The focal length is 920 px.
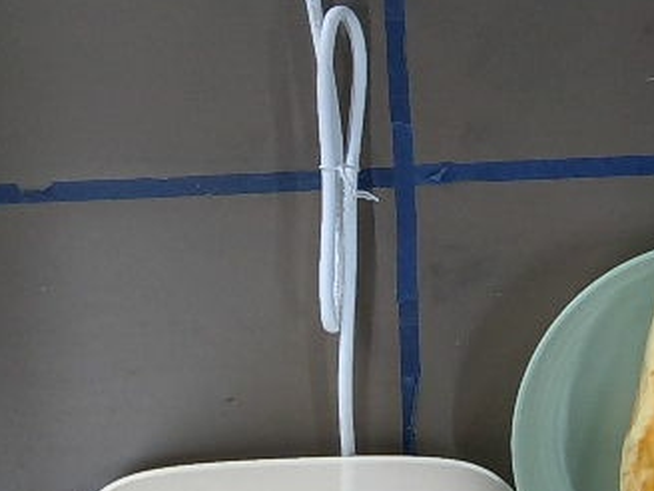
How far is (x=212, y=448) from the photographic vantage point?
477 mm

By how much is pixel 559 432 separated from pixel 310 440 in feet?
0.418

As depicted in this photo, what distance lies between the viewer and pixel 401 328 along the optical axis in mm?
465

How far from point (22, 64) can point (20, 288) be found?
110 millimetres

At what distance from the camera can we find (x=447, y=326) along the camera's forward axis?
46.4cm

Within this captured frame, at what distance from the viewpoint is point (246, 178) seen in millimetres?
466

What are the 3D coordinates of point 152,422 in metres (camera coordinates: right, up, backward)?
(-0.089, -0.090, -0.478)

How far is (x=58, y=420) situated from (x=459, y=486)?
209 mm

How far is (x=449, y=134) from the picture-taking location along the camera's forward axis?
45.7 cm

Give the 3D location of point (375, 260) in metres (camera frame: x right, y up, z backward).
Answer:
(0.025, -0.008, -0.464)

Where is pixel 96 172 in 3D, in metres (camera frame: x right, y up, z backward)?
(-0.113, 0.036, -0.472)

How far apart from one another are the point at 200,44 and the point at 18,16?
0.088 meters

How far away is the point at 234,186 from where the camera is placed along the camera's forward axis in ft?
1.531

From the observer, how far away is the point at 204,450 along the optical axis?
0.477 m

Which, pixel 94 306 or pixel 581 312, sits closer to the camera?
pixel 581 312

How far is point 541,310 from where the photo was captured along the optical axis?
46.0cm

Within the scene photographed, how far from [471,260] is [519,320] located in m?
0.039

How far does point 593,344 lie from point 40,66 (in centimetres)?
30.4

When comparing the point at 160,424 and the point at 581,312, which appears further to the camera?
the point at 160,424

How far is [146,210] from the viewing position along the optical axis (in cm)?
47.1
